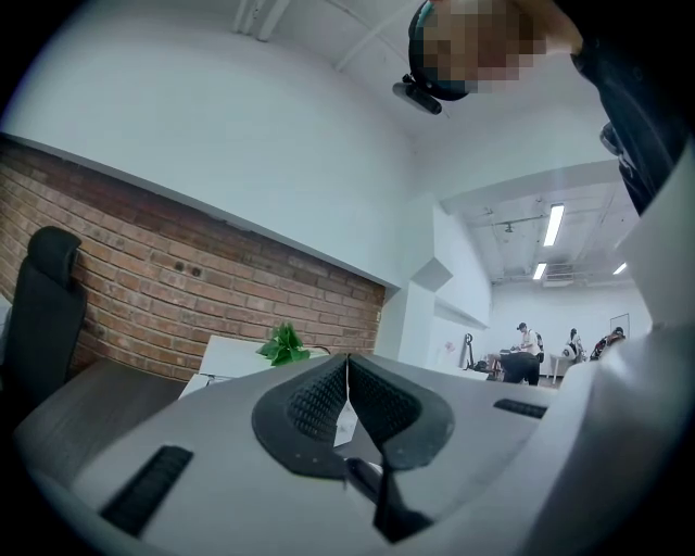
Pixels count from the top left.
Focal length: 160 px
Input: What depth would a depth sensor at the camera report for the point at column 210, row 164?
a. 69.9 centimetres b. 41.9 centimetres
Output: b. 41.9 centimetres
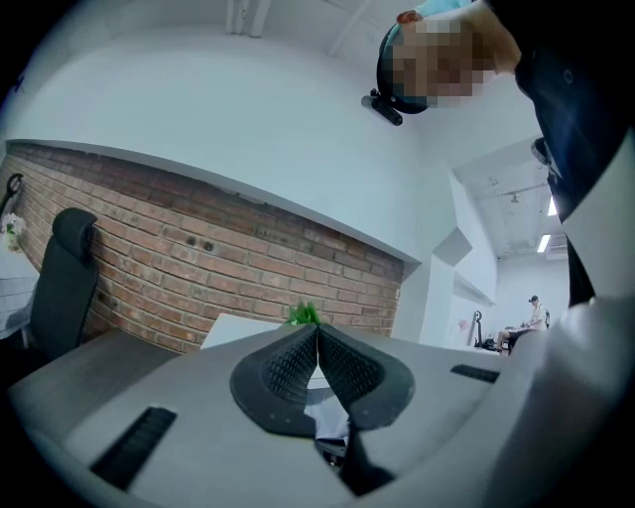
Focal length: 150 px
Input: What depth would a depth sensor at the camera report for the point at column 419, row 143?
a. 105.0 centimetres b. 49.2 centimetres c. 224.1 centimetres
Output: a. 105.0 centimetres
